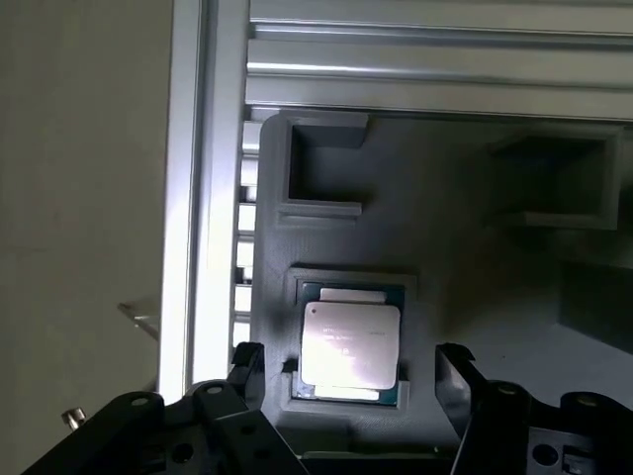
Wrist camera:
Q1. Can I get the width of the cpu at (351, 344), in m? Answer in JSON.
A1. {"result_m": 0.042}

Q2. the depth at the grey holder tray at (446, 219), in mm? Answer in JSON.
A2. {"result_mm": 180}

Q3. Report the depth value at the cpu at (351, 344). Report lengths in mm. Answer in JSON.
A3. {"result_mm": 168}

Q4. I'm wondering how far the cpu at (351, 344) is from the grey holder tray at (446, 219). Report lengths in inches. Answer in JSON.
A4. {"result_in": 2.8}

